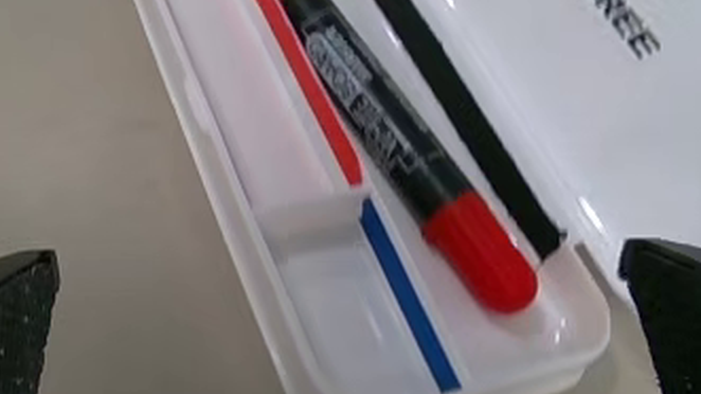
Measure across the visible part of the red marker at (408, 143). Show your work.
True span ≈ 1.9 cm
Endpoints: (378, 167), (427, 129)
Apparent span = √((427 - 378)² + (167 - 129)²) = 62 px
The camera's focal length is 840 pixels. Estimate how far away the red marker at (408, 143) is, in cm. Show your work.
Distance from the camera = focal length × true span / apparent span = 840 × 1.9 / 62 = 25.7 cm
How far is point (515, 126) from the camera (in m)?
0.274
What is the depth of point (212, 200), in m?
0.247
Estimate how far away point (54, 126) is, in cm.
25.2
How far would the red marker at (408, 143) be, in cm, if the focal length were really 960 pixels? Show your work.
Distance from the camera = focal length × true span / apparent span = 960 × 1.9 / 62 = 29.4 cm
